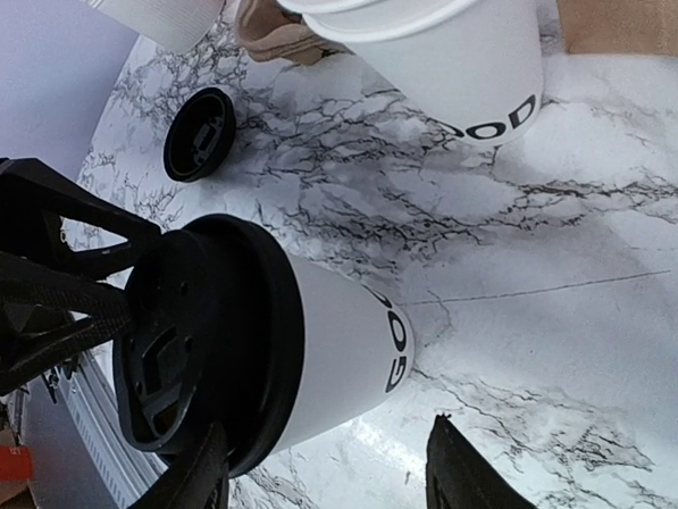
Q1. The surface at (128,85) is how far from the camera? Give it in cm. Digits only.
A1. 53.1

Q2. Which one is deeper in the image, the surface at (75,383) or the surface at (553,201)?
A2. surface at (75,383)

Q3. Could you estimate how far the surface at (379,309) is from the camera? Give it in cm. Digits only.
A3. 16.2

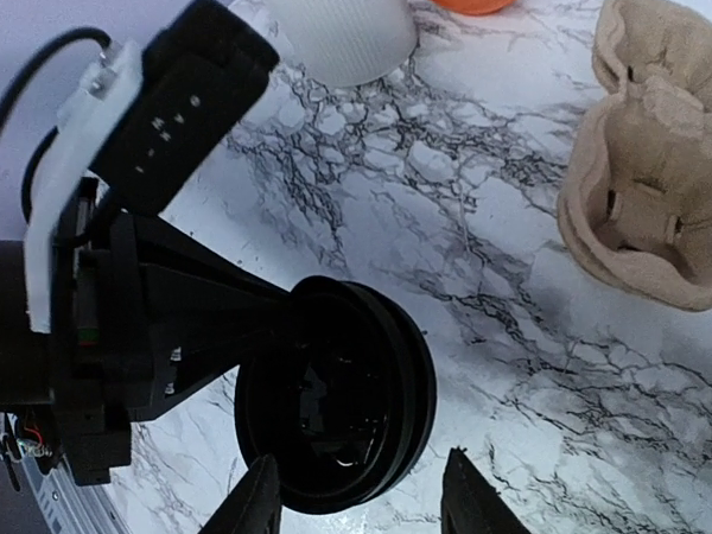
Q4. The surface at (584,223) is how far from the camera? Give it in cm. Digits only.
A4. 16.2

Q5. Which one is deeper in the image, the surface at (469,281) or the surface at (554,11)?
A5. surface at (554,11)

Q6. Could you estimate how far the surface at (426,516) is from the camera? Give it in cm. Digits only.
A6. 19.6

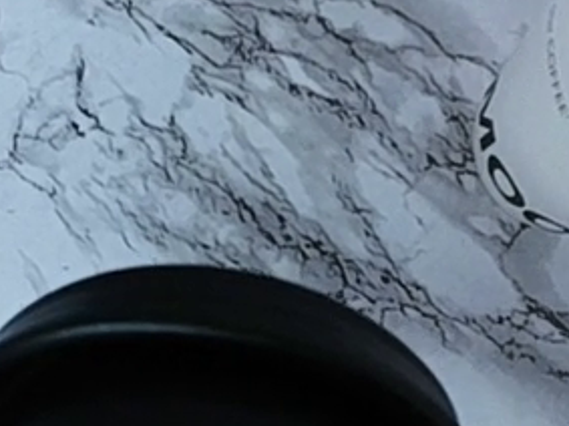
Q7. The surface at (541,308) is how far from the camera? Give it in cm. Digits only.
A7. 23.9

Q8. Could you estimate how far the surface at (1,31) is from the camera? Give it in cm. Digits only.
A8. 23.8

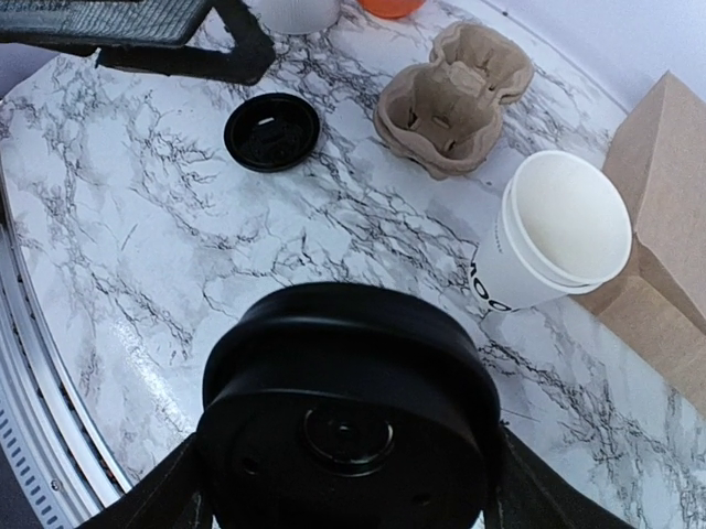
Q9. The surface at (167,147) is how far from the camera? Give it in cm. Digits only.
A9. 35.5

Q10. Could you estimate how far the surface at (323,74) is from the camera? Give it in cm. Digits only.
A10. 39.2

